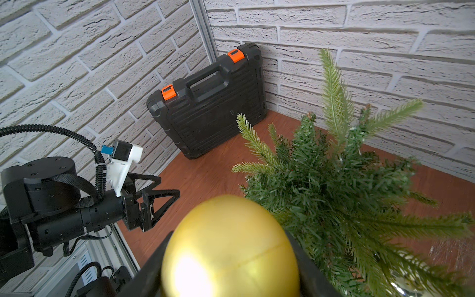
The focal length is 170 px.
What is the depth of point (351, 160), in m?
0.169
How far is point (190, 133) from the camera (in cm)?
58.1
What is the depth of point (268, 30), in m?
0.519
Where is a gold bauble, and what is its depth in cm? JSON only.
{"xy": [230, 256], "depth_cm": 6.3}
